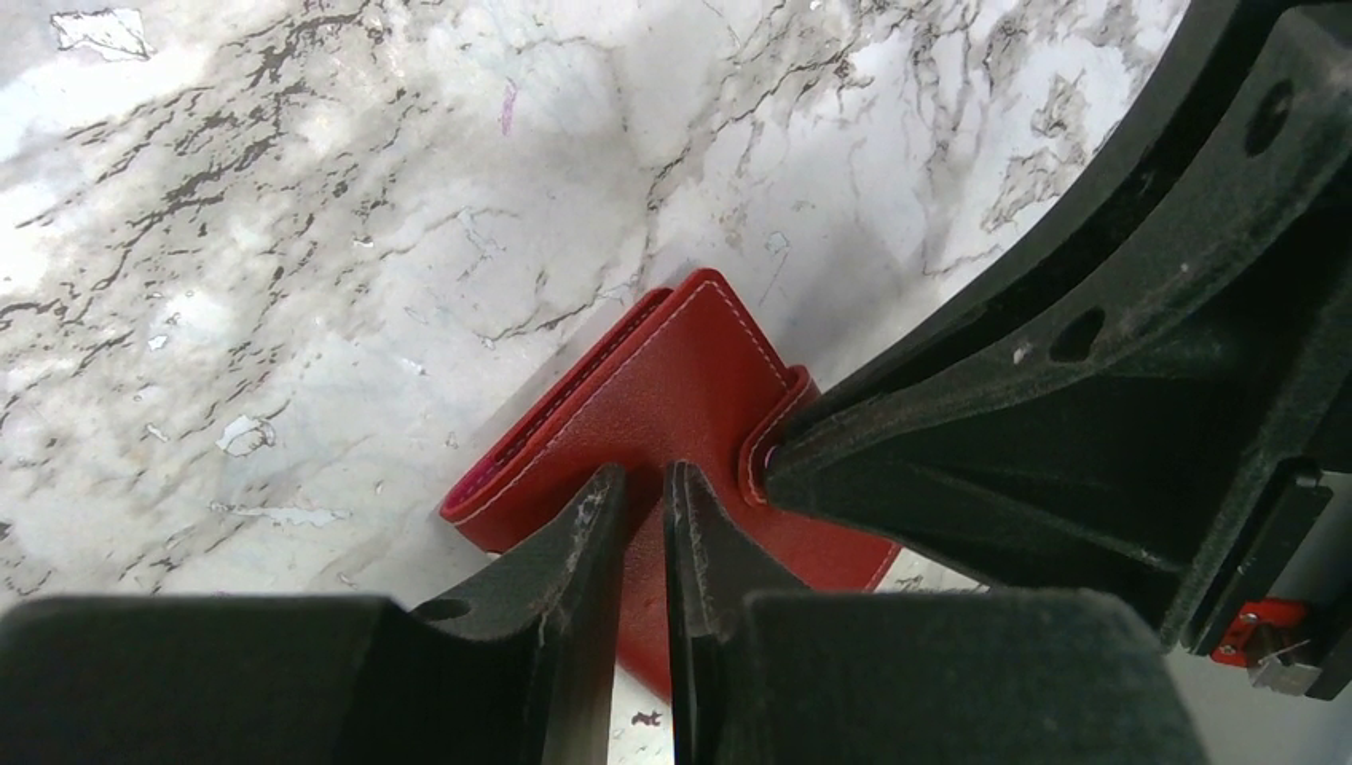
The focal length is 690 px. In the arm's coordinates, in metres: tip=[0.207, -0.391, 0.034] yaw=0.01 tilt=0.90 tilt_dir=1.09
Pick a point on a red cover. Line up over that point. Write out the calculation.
Red cover: pixel (683, 391)
Going straight down, the gripper lands at: (607, 460)
Offset right in the image ≈ 0.013 m
Offset up in the image ≈ 0.017 m
Image right, in the arm's axes = (cos(yaw), sin(yaw)) = (cos(0.01), sin(0.01)) = (1.000, 0.010)
Image up, in the arm's axes = (-sin(yaw), cos(yaw)) = (-0.010, 1.000)
Move = offset right × image right + offset up × image up = 0.013 × (1.000, 0.010) + 0.017 × (-0.010, 1.000) = (0.013, 0.017) m
Goal = tip + move = (0.207, -0.391) + (0.013, 0.017) = (0.220, -0.374) m
Distance to move = √(0.013² + 0.017²) = 0.021 m
Already lined up (within 0.02 m)? 0.021 ≥ 0.02, so no
